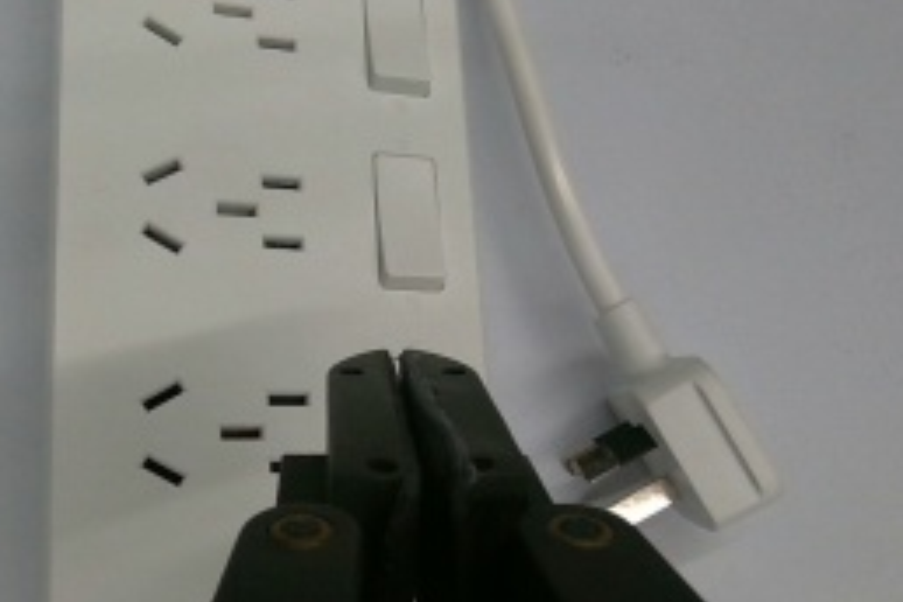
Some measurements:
In camera coordinates, the switch at <407, 208> has a depth of 6.1 inches.
The image puts the white power strip at <264, 236> at a depth of 5.8 inches.
The physical width of the switch at <407, 208> comes out to 0.5 inches.
The vector from the white power strip at <264, 236> to the switch at <407, 208> has a length of 1.2 inches.
